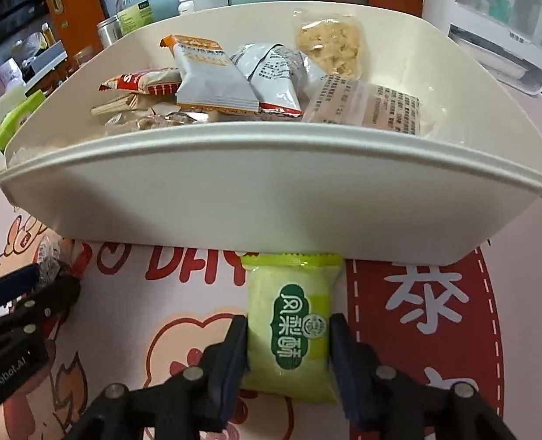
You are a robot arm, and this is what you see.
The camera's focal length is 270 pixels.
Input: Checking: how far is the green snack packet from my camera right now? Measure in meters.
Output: 0.103 m
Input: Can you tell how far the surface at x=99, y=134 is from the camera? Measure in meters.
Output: 0.208 m
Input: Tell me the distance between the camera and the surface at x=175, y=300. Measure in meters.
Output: 0.135 m
